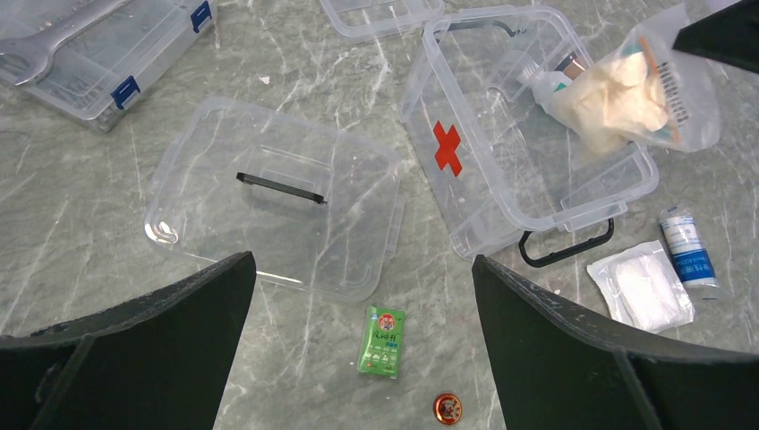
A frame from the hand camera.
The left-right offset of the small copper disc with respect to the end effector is 68 mm right.
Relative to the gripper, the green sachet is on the right.
